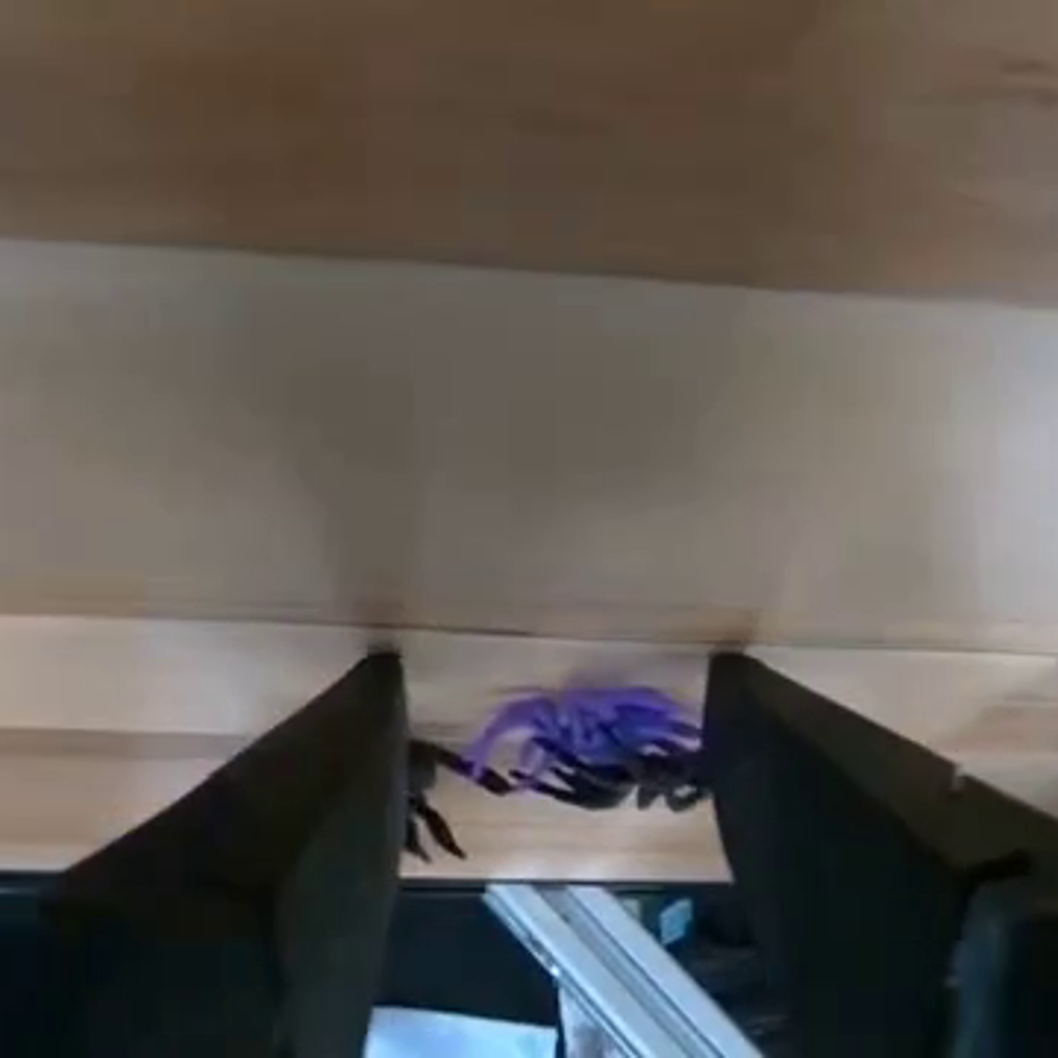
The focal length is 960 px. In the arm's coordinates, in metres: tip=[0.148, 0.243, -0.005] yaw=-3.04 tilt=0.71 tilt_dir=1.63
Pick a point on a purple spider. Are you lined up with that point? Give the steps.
Purple spider: pixel (586, 745)
Spot straight below the gripper: (572, 679)
Error right in the picture ≈ 0.003 m
Error up in the picture ≈ -0.015 m
Picture right, in the arm's axes = (cos(yaw), sin(yaw)) = (cos(-3.04), sin(-3.04)) = (-0.995, -0.101)
Picture up, in the arm's axes = (-sin(yaw), cos(yaw)) = (0.101, -0.995)
Move = error right × picture right + error up × picture up = 0.003 × (-0.995, -0.101) + (-0.015) × (0.101, -0.995) = (-0.005, 0.015) m
Goal = tip + move = (0.148, 0.243) + (-0.005, 0.015) = (0.143, 0.258) m
Distance to move = √((-0.005)² + 0.015²) = 0.016 m
Lined up (within 0.02 m)? 0.016 < 0.02, so yes
